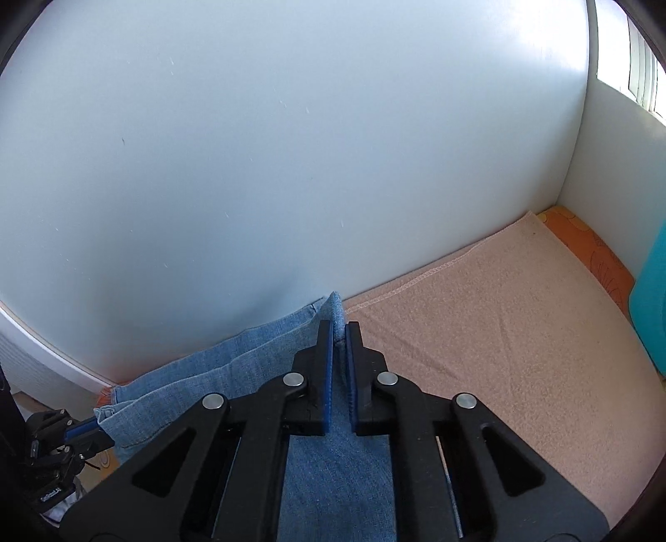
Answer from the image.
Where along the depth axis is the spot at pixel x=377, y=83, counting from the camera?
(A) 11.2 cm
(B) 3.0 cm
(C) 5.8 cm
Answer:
(A)
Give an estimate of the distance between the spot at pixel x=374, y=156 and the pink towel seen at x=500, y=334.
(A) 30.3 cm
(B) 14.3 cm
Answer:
(B)
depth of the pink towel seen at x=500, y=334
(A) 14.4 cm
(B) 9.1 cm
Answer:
(A)
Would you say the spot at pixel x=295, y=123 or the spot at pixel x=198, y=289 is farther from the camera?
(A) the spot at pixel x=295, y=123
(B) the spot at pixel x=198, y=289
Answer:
(B)
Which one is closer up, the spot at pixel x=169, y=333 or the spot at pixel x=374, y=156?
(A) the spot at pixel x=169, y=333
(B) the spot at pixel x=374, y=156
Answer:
(B)
